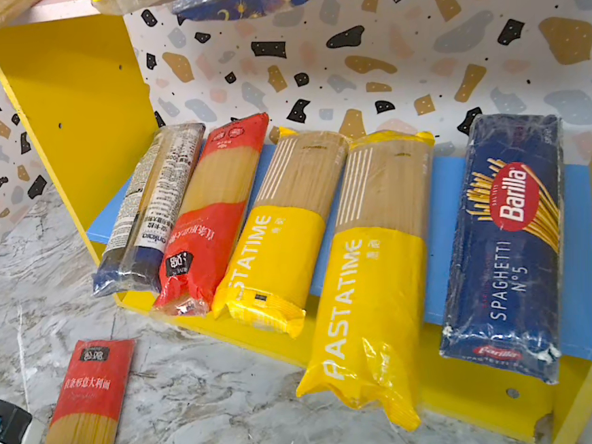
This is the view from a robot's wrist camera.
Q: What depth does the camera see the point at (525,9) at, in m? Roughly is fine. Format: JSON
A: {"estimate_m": 0.60}
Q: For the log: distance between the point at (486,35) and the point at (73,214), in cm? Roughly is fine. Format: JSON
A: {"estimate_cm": 54}
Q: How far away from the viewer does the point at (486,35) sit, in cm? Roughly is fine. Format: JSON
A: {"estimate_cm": 63}
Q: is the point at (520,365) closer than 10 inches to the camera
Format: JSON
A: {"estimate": false}
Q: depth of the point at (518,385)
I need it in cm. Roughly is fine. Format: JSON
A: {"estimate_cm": 51}
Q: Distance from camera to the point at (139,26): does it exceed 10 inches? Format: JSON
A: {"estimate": true}
